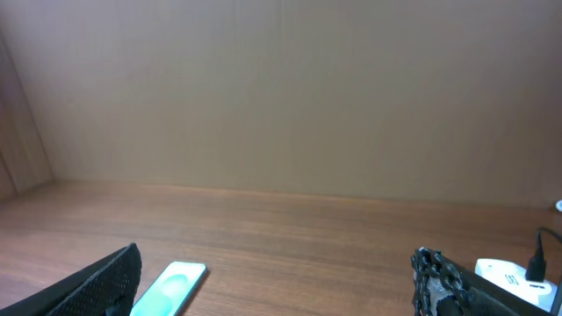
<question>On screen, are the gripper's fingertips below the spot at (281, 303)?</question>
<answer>no</answer>
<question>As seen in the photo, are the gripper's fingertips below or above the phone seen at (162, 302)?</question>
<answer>above</answer>
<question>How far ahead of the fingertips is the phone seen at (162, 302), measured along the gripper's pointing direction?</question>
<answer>19.8 centimeters</answer>
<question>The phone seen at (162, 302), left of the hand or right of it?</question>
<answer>left</answer>
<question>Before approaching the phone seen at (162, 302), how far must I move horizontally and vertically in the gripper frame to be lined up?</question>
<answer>16.0 centimeters to the left, then 27.2 centimeters down</answer>
